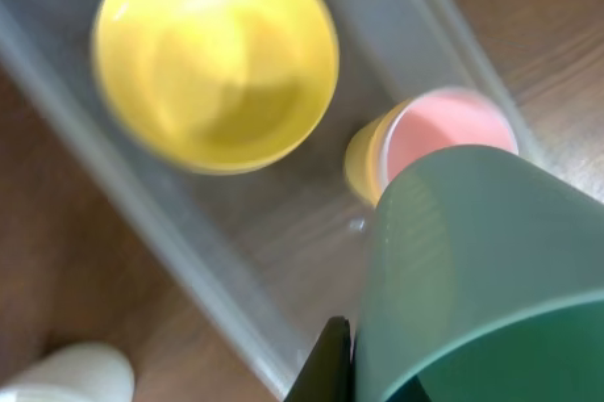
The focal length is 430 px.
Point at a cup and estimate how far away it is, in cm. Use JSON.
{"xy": [490, 287], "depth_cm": 6.8}
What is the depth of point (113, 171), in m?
0.274
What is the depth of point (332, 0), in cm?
30.7
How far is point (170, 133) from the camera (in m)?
0.239
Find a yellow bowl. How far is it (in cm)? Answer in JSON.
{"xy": [216, 47], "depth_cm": 26.4}
